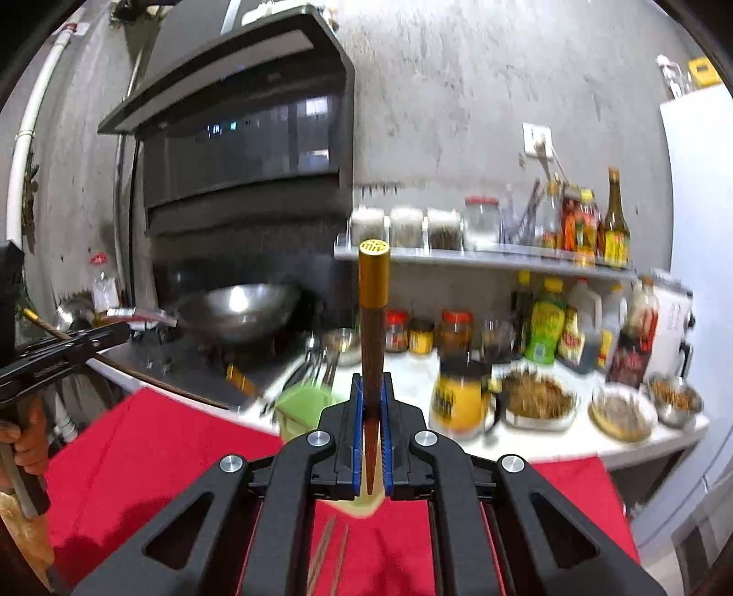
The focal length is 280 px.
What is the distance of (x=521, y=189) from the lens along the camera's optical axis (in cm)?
61.9

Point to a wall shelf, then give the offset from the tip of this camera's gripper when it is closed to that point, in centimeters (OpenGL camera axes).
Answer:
[504,259], offset (29.7, 15.6, -43.8)

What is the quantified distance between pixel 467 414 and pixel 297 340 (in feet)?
1.83

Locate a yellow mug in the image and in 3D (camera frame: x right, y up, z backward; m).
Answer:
[460, 398], at (0.138, -0.129, -0.401)

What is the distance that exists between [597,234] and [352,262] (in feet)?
2.20

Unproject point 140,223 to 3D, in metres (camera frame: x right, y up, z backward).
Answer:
(-1.057, 0.415, -0.929)

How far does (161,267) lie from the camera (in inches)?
37.70

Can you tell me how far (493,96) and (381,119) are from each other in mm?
324

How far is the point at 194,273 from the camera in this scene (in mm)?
915

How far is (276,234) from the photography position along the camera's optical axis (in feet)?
2.63

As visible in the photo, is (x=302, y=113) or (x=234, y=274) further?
(x=234, y=274)

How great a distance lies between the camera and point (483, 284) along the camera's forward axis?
0.72 m

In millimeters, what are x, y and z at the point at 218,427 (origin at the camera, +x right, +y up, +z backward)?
(-284, -214, -444)

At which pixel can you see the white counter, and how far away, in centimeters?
(564, 440), 39.6 centimeters

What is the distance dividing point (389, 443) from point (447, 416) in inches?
14.89

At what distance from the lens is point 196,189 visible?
29.73 inches

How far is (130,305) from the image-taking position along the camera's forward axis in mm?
1027

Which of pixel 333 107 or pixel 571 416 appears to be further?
pixel 333 107

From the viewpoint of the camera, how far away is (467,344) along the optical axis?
2.311ft

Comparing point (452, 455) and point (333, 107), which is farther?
point (333, 107)
